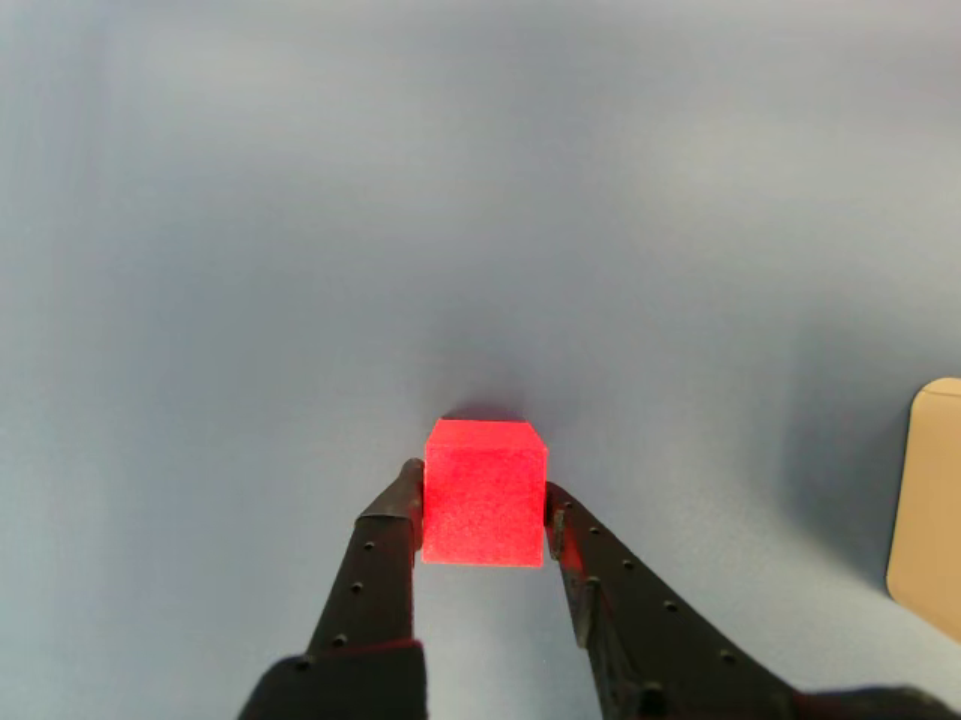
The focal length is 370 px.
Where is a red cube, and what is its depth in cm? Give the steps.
Position in the image: (481, 489)
Edges: (423, 491), (545, 494)
Span in the image = √((545 - 423)² + (494 - 491)²) = 122 px
Actual span ≈ 4.0 cm
Distance = focal length × actual span / span in the image = 370 × 4.0 / 122 = 12.1 cm
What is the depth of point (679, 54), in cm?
15.4
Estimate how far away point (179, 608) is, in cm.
17.0
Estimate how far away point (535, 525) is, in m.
0.121
